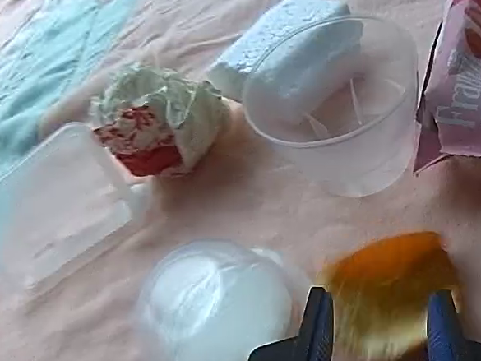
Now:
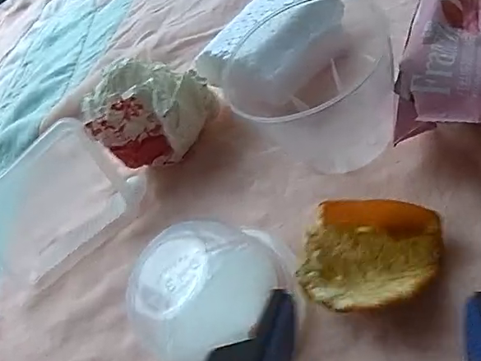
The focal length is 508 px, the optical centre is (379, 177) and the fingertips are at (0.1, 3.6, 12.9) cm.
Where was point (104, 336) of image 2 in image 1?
[105, 349]
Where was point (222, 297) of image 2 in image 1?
[238, 318]
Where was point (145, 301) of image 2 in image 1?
[158, 318]
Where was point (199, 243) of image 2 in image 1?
[214, 262]
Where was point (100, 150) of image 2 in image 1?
[107, 156]
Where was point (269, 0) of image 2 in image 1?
[286, 14]
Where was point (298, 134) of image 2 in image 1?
[312, 154]
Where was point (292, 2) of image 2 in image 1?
[312, 18]
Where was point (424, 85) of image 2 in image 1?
[449, 117]
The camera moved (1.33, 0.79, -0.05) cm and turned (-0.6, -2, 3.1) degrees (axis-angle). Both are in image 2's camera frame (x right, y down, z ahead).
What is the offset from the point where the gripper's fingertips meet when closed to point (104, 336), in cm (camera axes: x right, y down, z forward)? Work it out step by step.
Same point in image 1: (105, 349)
Lens distortion: large, but it mostly cancels out here
Corrected for the turn = (105, 349) rotated by (0.6, 2, -3.1) degrees = (138, 354)
Disparity in x = 138 - 104 = 34 px
Pixels from centre = 138 - 379 = -241 px
Depth = (focal length · move right - pixels from centre · move ahead) / disparity = (508 · 1.33 - (-241) · (-0.05)) / 34 = (675.64 - 12.05) / 34 = 663.59 / 34 = 19.5 cm
Right of the camera ≈ -12.3 cm
Down from the camera ≈ 7.1 cm
Offset = (right, down, depth) - fingertips = (-12.3, 7.1, 19.5) - (0.1, 3.6, 12.9) = (-12.4, 3.5, 6.6) cm
Between the fingers? no
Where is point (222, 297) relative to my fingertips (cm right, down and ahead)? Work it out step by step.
Same point in image 1: (238, 318)
Lens distortion: large, but it mostly cancels out here
Corrected for the turn = (238, 318) rotated by (0.6, 2, -3.1) degrees = (265, 318)
Disparity in x = 265 - 222 = 43 px
Pixels from centre = 265 - 379 = -114 px
Depth = (focal length · move right - pixels from centre · move ahead) / disparity = (508 · 1.33 - (-114) · (-0.05)) / 43 = (675.64 - 5.7) / 43 = 669.94 / 43 = 15.6 cm
Right of the camera ≈ -5.1 cm
Down from the camera ≈ 3.9 cm
Offset = (right, down, depth) - fingertips = (-5.1, 3.9, 15.6) - (0.1, 3.6, 12.9) = (-5.2, 0.3, 2.7) cm
Between the fingers? no
